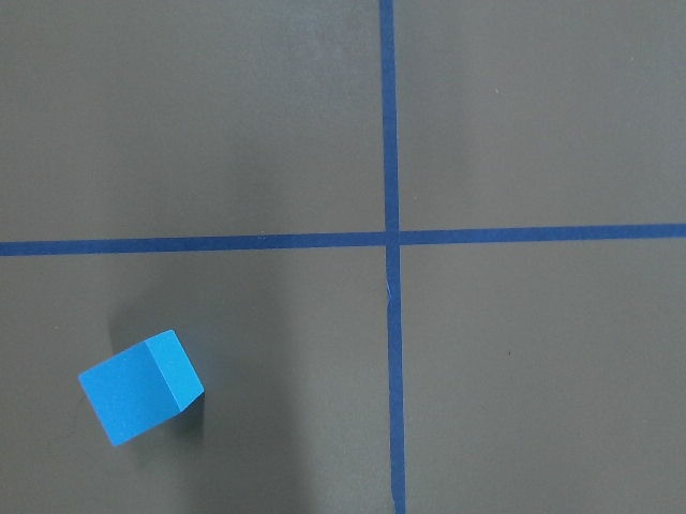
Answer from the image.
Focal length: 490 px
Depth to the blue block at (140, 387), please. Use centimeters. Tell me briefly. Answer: The blue block at (140, 387) has a depth from the camera of 30.2 cm.
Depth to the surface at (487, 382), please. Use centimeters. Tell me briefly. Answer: The surface at (487, 382) has a depth from the camera of 35.7 cm.
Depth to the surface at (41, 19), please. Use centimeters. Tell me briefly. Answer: The surface at (41, 19) has a depth from the camera of 36.1 cm.
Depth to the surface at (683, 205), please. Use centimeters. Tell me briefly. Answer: The surface at (683, 205) has a depth from the camera of 35.9 cm.
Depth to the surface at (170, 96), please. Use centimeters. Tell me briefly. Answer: The surface at (170, 96) has a depth from the camera of 36.0 cm.
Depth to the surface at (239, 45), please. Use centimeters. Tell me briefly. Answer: The surface at (239, 45) has a depth from the camera of 36.1 cm.
